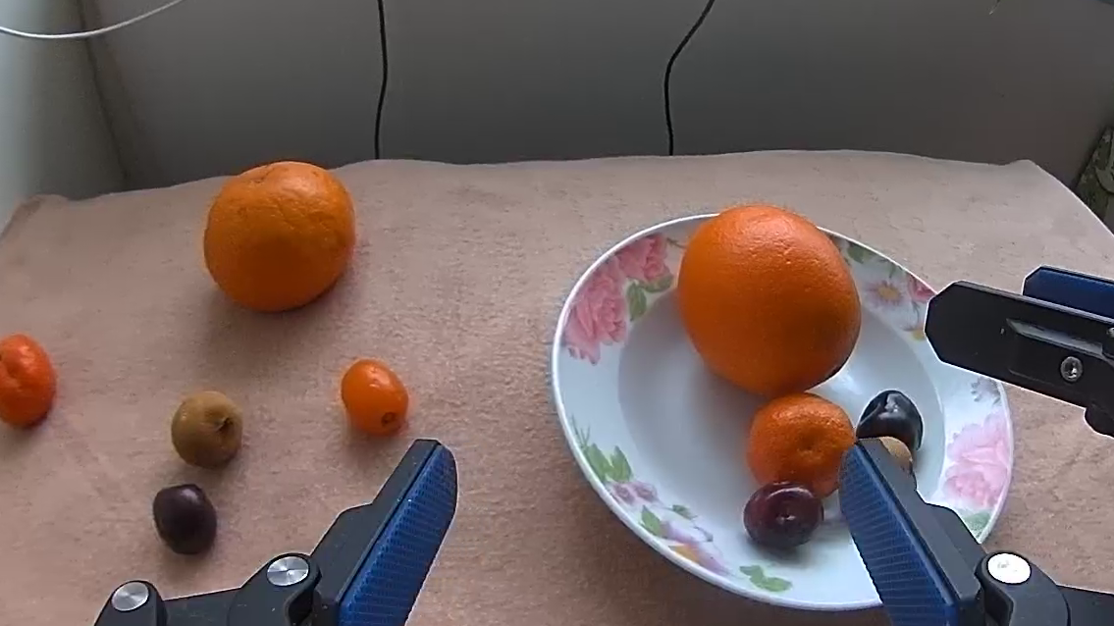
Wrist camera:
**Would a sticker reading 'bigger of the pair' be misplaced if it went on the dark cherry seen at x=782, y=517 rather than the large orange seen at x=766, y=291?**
Yes.

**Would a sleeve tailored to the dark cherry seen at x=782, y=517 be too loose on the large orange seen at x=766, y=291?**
No.

